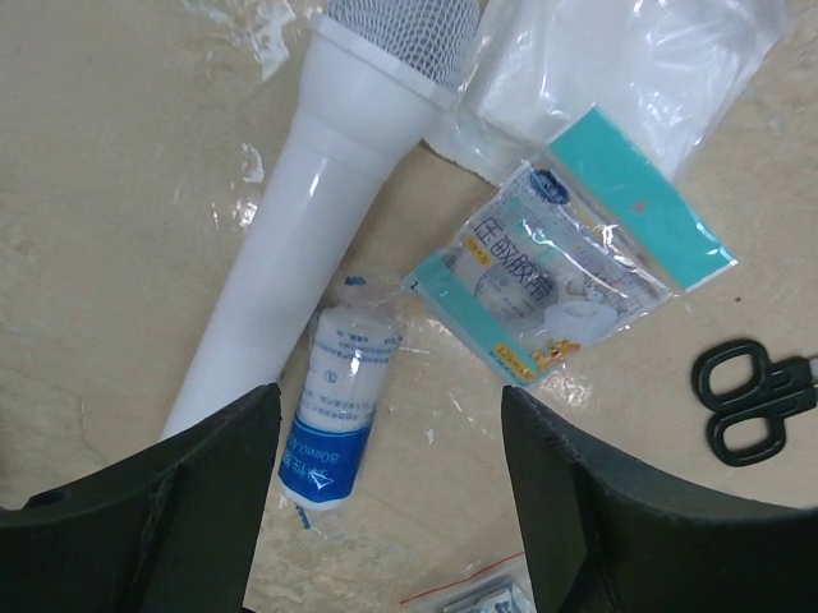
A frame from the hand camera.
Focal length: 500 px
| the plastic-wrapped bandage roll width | 3.0 centimeters. |
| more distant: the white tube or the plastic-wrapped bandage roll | The plastic-wrapped bandage roll. |
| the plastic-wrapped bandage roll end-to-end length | 8.8 centimeters. |
